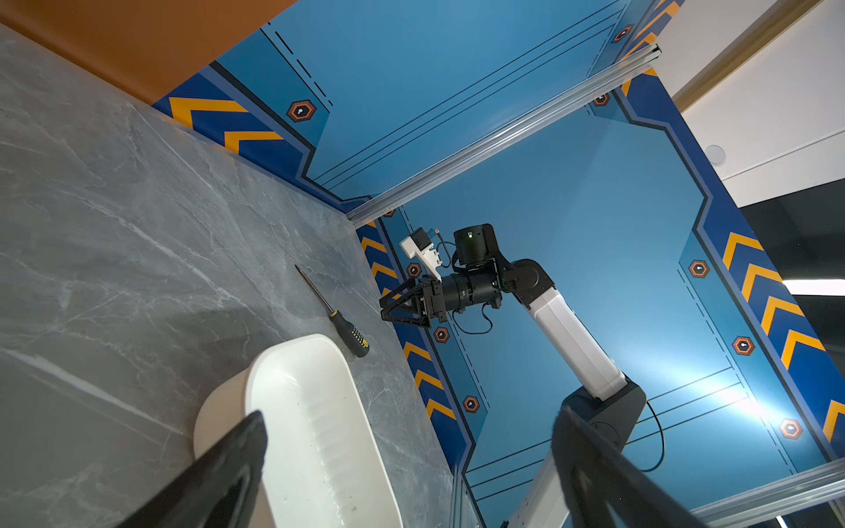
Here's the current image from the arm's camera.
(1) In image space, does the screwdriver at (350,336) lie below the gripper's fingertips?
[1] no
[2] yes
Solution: [1] no
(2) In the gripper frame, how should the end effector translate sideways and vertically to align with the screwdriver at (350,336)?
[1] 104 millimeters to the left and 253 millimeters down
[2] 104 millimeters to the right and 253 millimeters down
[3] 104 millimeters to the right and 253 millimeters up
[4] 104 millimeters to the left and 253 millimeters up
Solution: [1] 104 millimeters to the left and 253 millimeters down
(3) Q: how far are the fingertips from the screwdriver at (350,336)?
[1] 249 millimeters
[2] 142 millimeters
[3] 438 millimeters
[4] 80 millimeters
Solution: [3] 438 millimeters
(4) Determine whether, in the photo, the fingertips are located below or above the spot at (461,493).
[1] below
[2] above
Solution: [2] above
